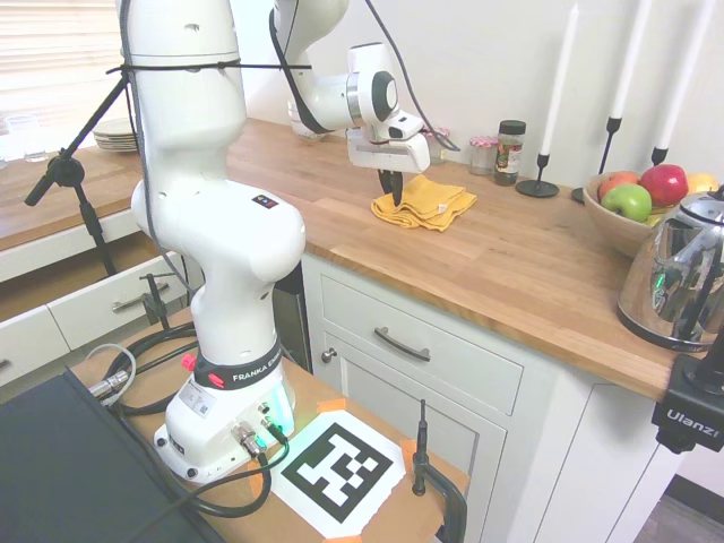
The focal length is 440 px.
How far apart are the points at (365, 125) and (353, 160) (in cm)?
20.0
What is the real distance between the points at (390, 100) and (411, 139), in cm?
10.5
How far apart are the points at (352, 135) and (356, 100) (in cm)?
20.2
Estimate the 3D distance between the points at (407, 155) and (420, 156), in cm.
2.7
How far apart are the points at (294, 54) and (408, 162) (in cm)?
32.6
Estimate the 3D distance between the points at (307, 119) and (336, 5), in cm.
24.7
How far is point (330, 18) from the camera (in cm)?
61.2
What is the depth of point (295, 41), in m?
0.659
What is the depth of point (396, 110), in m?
0.903
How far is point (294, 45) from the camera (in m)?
0.670
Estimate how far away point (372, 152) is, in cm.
96.9
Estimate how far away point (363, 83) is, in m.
0.774
